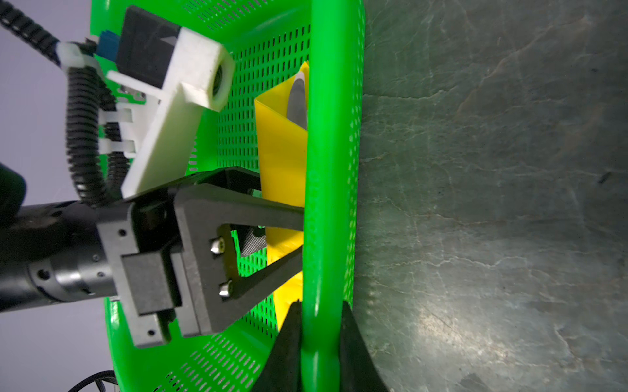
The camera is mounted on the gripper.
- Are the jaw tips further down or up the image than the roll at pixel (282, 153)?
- Down.
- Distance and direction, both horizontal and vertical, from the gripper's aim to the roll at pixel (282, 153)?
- Left 0.9 inches / up 1.5 inches.
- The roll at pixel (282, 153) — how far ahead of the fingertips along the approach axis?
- 3.6 inches.
